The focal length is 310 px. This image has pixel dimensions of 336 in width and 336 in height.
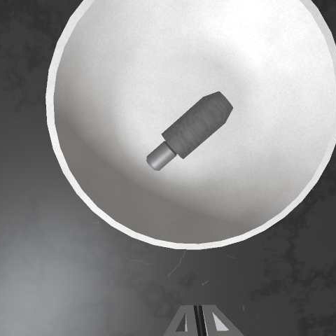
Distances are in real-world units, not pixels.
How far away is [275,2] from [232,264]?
135 mm

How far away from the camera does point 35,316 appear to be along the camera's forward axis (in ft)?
0.613

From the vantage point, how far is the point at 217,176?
0.524 feet

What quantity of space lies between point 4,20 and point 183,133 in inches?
3.81

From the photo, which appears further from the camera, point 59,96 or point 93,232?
point 93,232

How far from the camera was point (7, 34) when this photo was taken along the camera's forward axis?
0.145m

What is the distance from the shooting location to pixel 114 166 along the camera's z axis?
0.150 meters

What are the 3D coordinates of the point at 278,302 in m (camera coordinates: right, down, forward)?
(0.067, 0.082, 0.189)

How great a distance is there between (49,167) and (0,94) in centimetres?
4.2

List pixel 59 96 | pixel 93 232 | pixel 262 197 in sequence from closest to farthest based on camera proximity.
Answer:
pixel 59 96
pixel 262 197
pixel 93 232

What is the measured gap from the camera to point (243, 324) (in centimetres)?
19.3

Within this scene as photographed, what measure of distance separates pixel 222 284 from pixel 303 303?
0.173 ft

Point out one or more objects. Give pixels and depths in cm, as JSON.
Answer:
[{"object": "bowl", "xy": [162, 74], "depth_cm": 14.7}, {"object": "plug", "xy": [191, 129], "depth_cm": 13.9}]

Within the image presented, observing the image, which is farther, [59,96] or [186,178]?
[186,178]

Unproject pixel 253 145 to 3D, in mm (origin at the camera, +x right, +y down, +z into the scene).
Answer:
(43, -11, 156)

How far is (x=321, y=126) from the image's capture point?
13.4 cm

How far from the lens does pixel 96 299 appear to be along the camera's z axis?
0.606 ft

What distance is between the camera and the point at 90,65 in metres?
0.133
